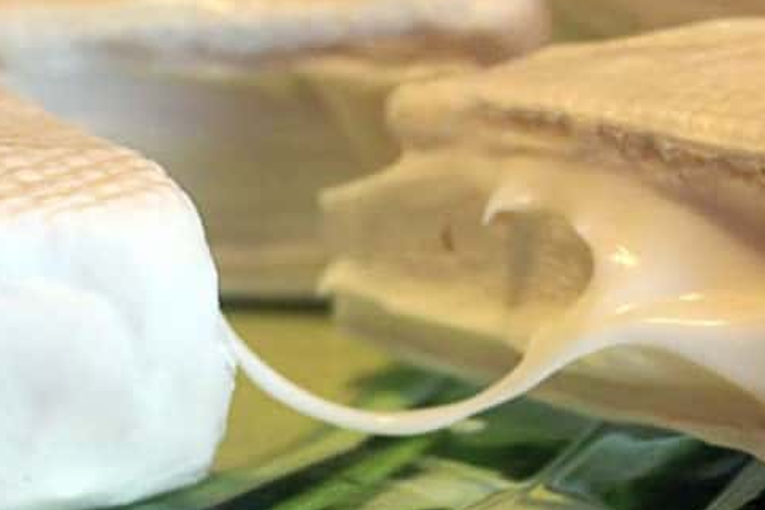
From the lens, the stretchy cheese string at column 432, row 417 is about 0.234 m away.
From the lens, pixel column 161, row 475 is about 0.229 m away.
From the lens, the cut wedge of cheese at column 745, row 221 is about 0.230 m away.
